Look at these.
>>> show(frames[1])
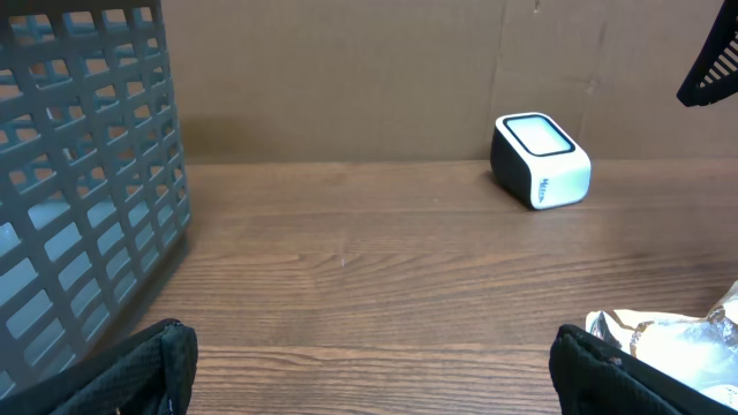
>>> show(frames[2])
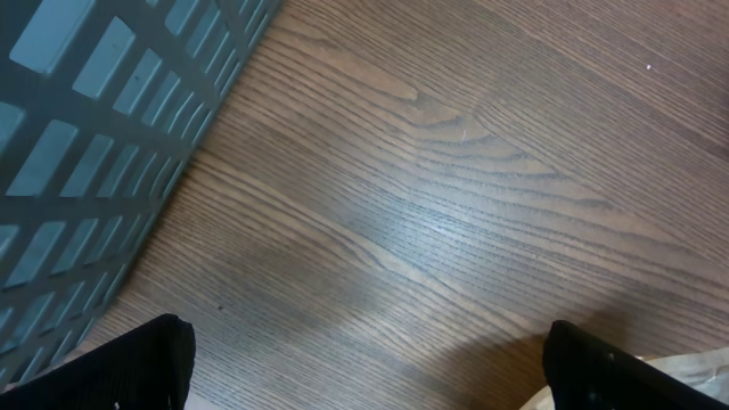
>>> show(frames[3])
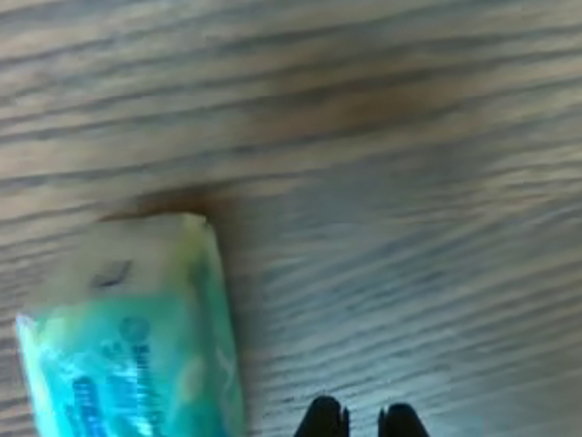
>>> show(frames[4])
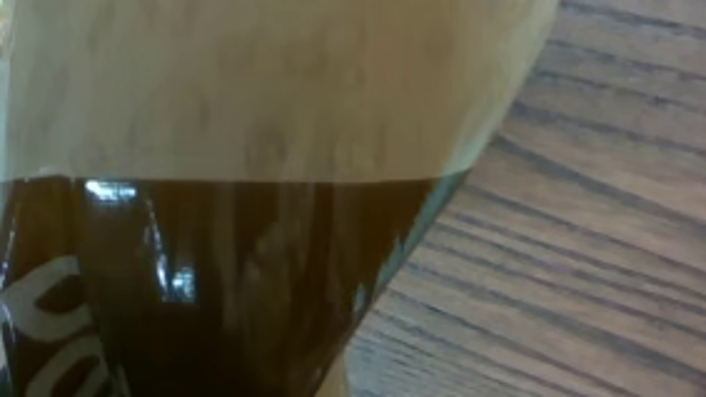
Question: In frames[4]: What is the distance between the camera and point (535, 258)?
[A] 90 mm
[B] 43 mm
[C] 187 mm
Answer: [C] 187 mm

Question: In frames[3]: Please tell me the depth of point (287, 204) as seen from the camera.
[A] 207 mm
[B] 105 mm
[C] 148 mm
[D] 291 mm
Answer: [C] 148 mm

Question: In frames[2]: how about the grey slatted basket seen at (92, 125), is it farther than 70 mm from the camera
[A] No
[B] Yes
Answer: [B] Yes

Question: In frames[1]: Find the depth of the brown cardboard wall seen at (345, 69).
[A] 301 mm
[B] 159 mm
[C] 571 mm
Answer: [C] 571 mm

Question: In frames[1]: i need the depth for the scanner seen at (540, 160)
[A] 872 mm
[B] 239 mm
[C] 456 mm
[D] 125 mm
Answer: [C] 456 mm

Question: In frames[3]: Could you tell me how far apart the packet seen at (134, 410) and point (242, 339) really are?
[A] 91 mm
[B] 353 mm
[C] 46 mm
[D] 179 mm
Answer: [C] 46 mm

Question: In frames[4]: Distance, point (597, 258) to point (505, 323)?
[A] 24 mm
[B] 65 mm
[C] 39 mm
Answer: [A] 24 mm

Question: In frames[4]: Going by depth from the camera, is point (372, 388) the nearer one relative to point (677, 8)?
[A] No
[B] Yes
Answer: [A] No

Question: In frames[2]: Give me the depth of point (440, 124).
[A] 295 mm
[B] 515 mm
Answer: [A] 295 mm

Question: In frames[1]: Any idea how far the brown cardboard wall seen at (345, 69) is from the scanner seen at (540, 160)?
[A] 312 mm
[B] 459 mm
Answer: [A] 312 mm

